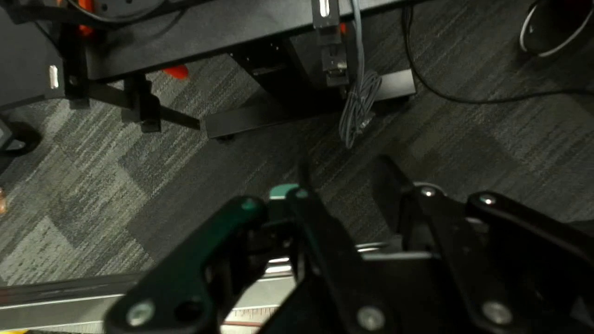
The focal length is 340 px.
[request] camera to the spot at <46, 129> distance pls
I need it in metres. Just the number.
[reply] 1.393
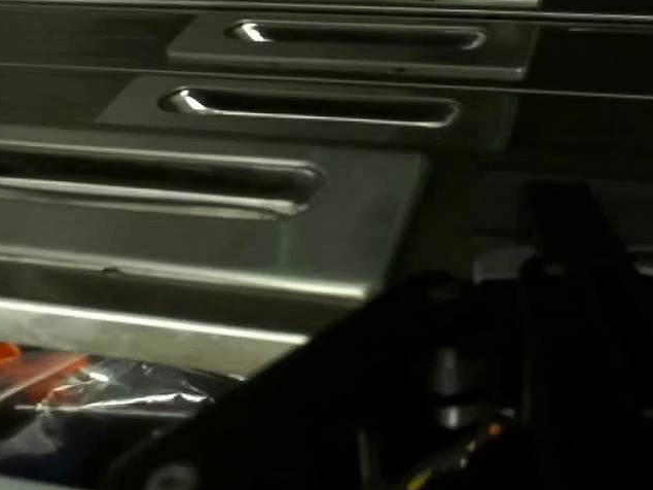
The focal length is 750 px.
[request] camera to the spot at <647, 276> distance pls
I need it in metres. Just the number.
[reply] 0.120
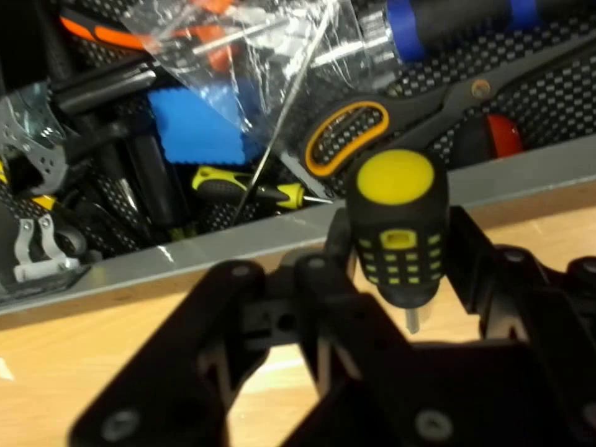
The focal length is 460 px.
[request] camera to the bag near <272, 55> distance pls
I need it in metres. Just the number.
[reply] 0.315
